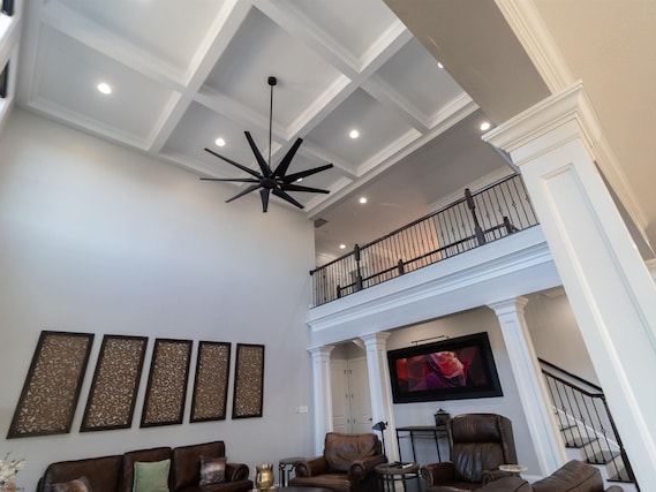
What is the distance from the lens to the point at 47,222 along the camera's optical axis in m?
4.81

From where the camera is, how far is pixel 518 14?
4.33ft

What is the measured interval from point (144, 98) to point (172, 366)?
13.2 ft

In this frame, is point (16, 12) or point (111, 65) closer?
point (16, 12)

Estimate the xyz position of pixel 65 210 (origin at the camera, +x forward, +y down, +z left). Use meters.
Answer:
(5.01, -0.51, 3.72)

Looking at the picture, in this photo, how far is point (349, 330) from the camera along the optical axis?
20.2 ft

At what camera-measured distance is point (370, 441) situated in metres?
4.86

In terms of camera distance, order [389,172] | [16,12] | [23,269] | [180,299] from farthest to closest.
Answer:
[389,172]
[180,299]
[23,269]
[16,12]

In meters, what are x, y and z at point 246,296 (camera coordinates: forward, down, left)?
(6.39, 0.94, 1.51)

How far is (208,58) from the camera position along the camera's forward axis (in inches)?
176

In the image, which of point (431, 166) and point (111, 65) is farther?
point (431, 166)

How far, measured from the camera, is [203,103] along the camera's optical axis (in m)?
5.13

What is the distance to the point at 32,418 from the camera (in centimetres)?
403

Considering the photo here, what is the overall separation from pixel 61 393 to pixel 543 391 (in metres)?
5.61

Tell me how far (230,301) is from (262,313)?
2.18 ft

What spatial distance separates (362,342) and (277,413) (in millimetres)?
1896

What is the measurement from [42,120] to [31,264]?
2.26m

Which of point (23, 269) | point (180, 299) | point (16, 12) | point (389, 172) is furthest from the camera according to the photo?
point (389, 172)

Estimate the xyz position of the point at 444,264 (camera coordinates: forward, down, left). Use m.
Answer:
(4.89, 0.27, -1.71)

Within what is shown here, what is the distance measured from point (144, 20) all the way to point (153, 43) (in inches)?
11.4

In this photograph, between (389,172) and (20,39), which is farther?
(389,172)

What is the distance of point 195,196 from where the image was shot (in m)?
6.46

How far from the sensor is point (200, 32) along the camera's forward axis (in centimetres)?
436
